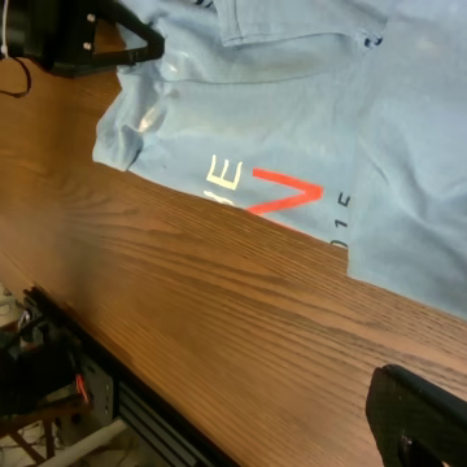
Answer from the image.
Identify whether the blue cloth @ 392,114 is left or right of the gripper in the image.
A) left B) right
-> B
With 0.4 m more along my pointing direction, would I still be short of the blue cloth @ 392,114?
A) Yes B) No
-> B
